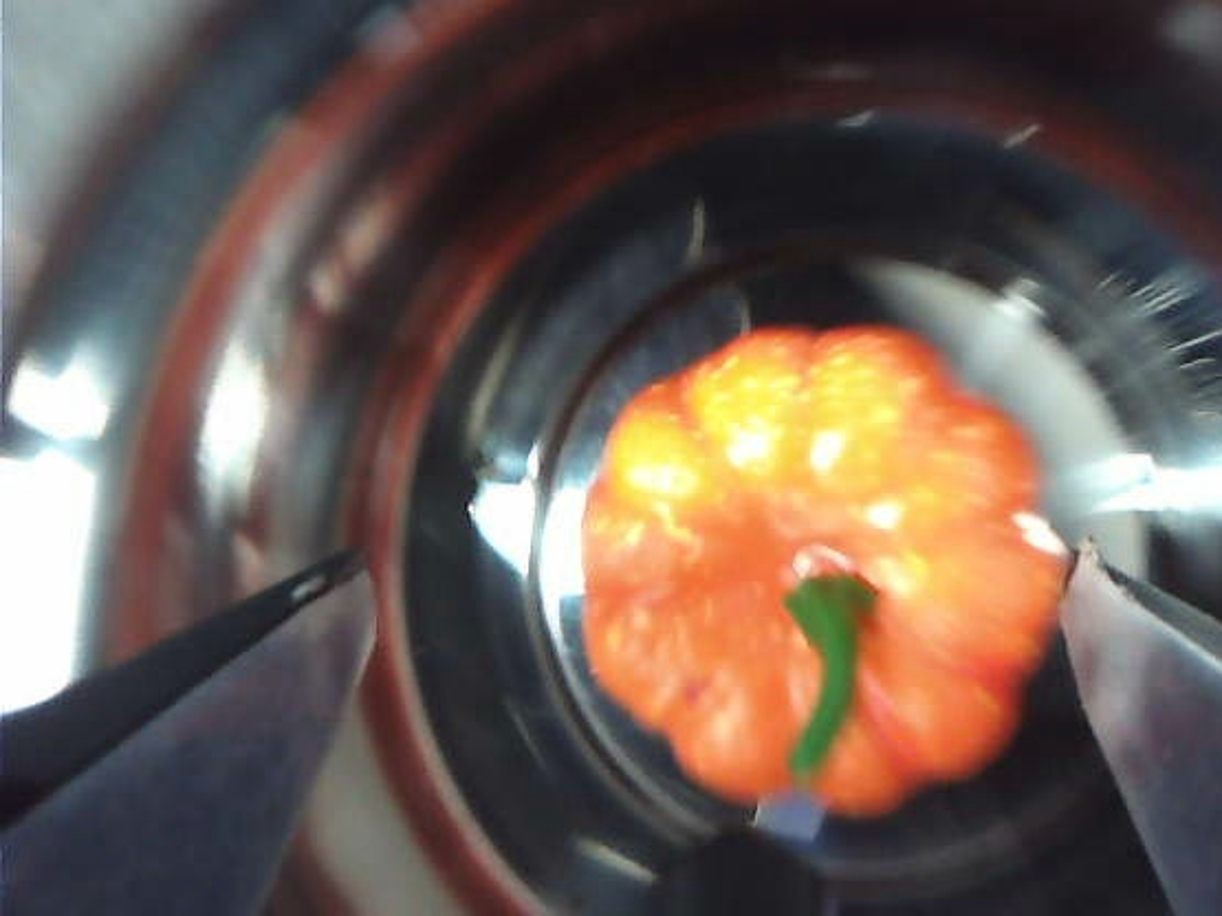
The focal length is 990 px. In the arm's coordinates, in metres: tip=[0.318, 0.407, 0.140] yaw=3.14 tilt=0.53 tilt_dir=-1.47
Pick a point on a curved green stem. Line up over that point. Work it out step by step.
Curved green stem: at (831, 622)
Where the gripper would land: (724, 574)
Gap right in the picture ≈ 0.015 m
Gap up in the picture ≈ -0.006 m
Picture right, in the arm's axes = (cos(yaw), sin(yaw)) = (cos(3.14), sin(3.14)) = (-1.000, 0.002)
Picture up, in the arm's axes = (-sin(yaw), cos(yaw)) = (-0.002, -1.000)
Move = gap right × picture right + gap up × picture up = 0.015 × (-1.000, 0.002) + (-0.006) × (-0.002, -1.000) = (-0.015, 0.006) m
Target = tip + move = (0.318, 0.407) + (-0.015, 0.006) = (0.303, 0.413) m
Length of the move = √((-0.015)² + 0.006²) = 0.016 m
Already lined up (within 0.02 m)? 0.016 < 0.02, so yes
